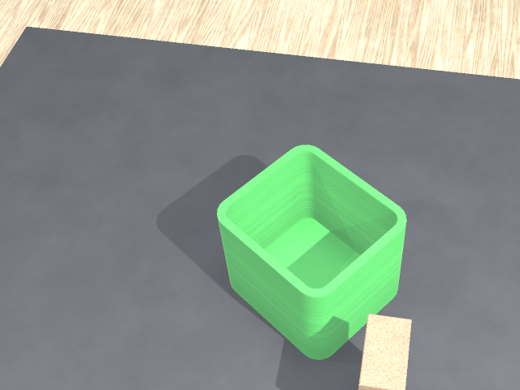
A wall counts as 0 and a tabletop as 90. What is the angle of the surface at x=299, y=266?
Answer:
90 deg
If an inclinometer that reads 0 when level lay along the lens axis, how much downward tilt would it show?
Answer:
51 deg
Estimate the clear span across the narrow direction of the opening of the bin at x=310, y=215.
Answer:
5 inches
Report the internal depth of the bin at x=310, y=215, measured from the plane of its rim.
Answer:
5 inches
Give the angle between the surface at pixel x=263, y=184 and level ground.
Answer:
89 deg
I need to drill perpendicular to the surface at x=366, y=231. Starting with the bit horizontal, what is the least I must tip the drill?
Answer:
0 deg
